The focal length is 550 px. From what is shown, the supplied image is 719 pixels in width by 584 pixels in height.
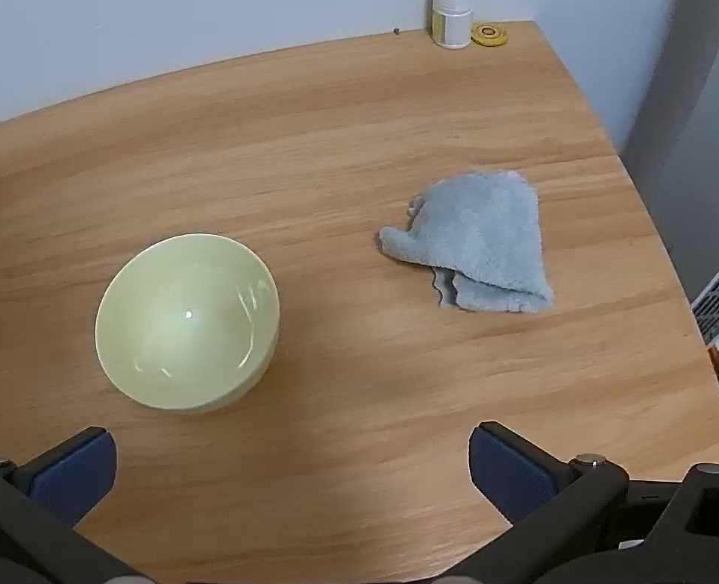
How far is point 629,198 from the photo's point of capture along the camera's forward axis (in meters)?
0.427

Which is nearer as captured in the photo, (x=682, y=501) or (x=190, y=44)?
(x=682, y=501)

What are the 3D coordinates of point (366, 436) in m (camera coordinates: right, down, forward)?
(0.005, 0.090, 0.347)

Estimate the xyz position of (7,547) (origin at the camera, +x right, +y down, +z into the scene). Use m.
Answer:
(-0.049, 0.037, 0.063)

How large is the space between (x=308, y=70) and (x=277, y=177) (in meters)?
0.137

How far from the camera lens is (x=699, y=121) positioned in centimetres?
52.4

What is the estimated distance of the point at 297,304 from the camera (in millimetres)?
395

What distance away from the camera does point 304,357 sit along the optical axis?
375 millimetres

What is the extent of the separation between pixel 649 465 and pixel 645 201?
1.631 ft

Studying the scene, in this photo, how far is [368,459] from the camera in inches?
13.36

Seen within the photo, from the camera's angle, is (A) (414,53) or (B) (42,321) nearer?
(B) (42,321)

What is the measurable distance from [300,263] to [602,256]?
0.751 feet

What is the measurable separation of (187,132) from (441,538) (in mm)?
395

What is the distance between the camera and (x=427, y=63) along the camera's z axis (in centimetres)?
51.1

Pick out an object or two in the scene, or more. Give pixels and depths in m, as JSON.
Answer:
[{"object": "bowl", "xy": [187, 323], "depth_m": 0.357}, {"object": "little yellow disc", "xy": [491, 36], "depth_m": 0.523}, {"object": "crumpled grey cloth", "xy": [480, 243], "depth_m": 0.354}, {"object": "small white-capped jar", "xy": [452, 12], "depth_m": 0.480}]

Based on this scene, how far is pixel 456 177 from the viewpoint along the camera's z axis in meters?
0.370

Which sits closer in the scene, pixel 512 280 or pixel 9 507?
pixel 9 507

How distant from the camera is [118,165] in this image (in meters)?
0.468
